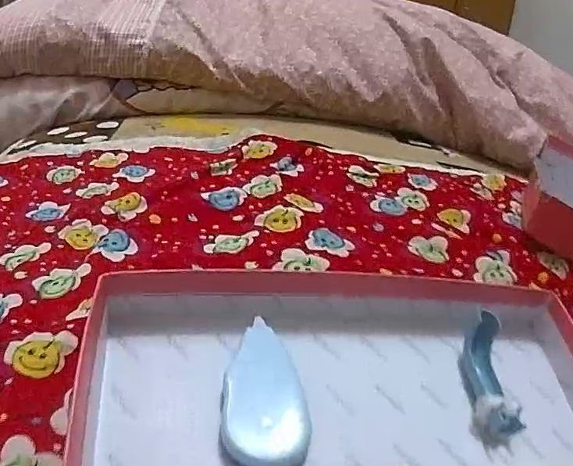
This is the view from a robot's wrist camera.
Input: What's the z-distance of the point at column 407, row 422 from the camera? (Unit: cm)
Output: 22.2
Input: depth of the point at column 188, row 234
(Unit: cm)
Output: 35.8
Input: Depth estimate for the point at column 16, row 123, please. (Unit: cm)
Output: 62.4
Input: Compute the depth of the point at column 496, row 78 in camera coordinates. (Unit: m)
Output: 0.748
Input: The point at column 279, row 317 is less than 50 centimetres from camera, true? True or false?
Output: True.
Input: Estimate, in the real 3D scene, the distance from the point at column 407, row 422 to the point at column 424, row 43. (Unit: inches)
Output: 25.8
